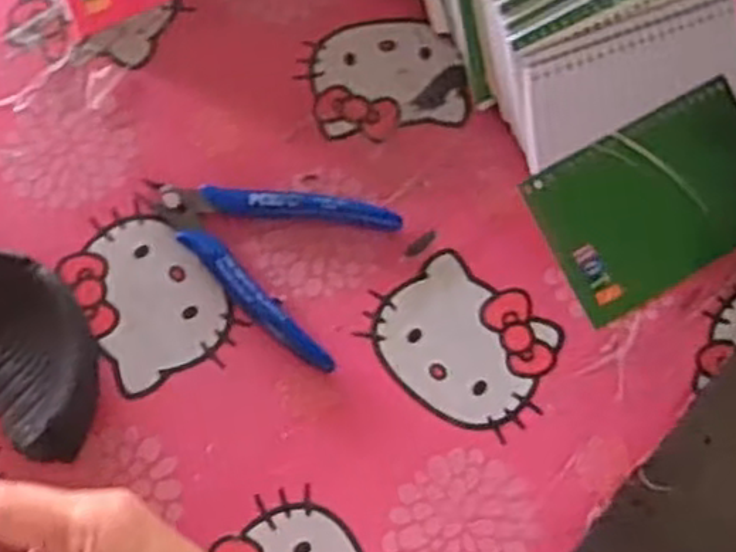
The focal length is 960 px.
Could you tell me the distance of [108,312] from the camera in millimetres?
438

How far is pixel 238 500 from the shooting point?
0.418 m

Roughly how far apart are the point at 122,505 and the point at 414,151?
0.244m

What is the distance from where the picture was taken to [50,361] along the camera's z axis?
1.339 feet

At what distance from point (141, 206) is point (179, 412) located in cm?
10.3

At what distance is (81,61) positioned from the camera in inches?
18.95

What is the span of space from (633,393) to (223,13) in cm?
28.0

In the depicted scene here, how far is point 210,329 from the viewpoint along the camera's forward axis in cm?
44.2

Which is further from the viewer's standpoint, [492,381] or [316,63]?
[316,63]

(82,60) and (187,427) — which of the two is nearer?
(187,427)

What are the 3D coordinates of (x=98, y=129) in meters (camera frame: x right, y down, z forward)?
(-0.135, -0.073, 0.468)

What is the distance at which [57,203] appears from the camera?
452 mm

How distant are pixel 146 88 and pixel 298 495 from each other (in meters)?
0.217

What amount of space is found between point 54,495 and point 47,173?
19.6 centimetres

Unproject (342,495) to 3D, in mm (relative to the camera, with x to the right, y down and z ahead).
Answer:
(-13, 97, 424)

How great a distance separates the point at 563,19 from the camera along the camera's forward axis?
459 mm

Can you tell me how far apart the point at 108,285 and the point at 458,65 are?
213mm

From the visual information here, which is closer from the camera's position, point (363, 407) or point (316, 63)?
point (363, 407)

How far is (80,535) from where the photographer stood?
30.8 centimetres

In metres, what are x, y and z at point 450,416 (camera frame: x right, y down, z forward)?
(0.036, 0.064, 0.446)

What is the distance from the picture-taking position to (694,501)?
1.383m
